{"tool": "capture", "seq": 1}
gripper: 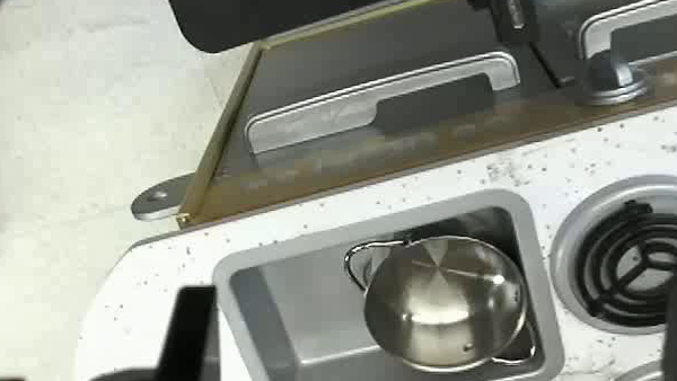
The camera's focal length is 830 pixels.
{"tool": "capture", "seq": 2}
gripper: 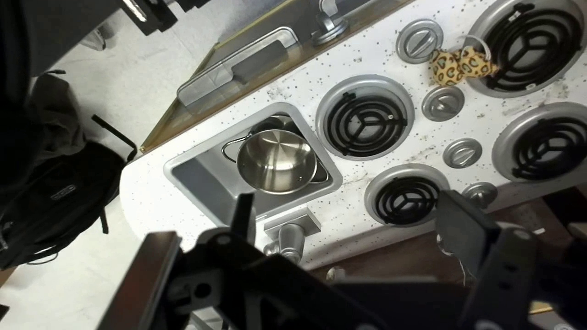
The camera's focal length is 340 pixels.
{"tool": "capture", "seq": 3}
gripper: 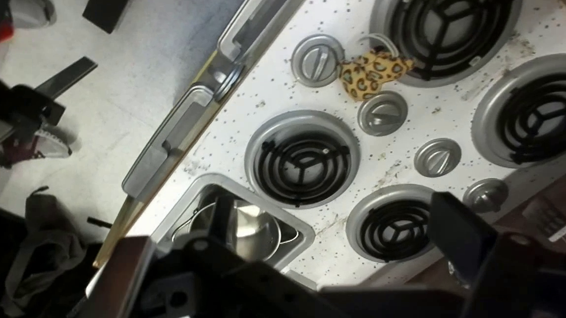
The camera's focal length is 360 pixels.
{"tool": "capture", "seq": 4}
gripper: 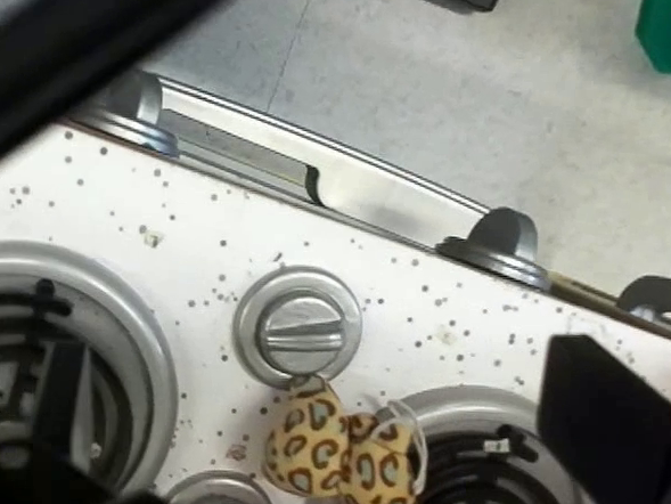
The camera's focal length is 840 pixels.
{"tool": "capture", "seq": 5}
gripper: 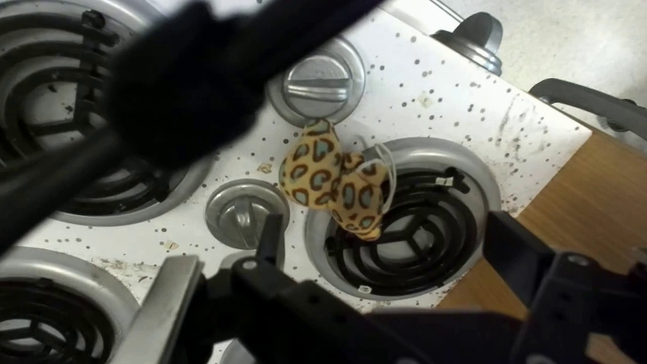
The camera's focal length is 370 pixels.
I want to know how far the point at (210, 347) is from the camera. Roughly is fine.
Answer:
0.1 m
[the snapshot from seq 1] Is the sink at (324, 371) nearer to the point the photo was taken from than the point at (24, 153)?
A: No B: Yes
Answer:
B
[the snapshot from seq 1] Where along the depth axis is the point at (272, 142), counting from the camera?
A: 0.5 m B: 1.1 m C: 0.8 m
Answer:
C
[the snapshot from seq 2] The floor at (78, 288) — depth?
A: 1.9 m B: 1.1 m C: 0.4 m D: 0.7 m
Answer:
A
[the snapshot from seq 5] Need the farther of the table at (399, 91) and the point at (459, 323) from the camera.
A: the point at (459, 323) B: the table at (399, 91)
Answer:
B
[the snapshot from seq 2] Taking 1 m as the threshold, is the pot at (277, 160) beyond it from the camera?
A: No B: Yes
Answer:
A
